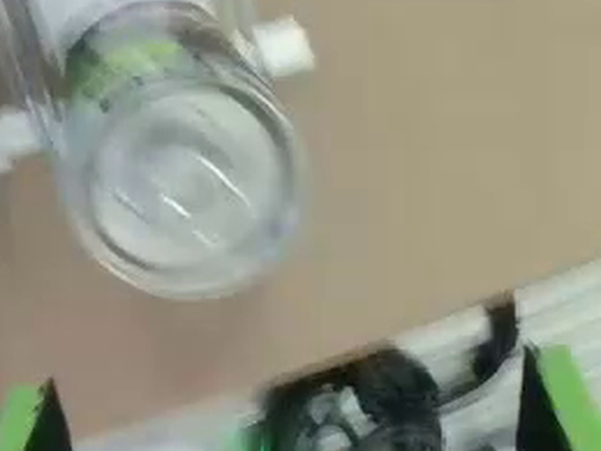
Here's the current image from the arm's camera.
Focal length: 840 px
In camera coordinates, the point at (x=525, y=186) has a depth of 0.395 m.
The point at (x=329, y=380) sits 0.564 m from the camera.
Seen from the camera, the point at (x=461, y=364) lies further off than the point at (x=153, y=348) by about 0.240 m.
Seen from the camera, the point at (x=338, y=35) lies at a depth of 0.338 m.
